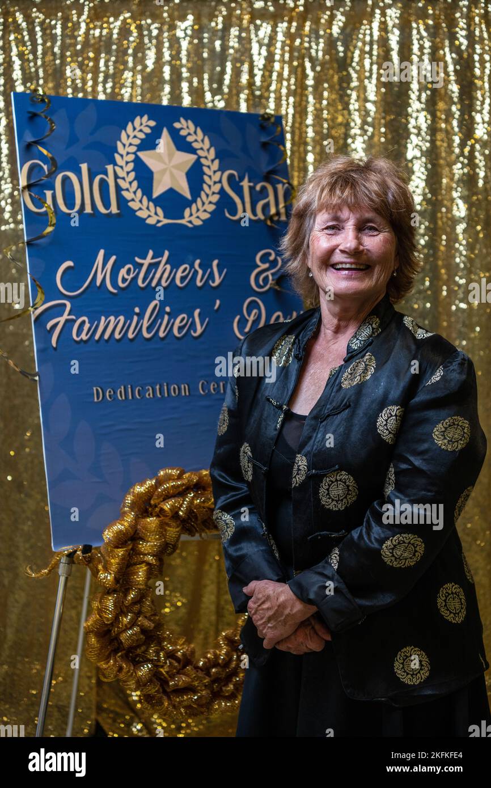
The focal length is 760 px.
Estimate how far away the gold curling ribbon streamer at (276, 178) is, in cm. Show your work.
Edges: (276, 115), (276, 224)
True size ≈ 31.4 cm
Apparent size = 224 - 115 = 109 px
Depth = focal length × true size / apparent size = 760 × 31.4 / 109 = 218.9 cm
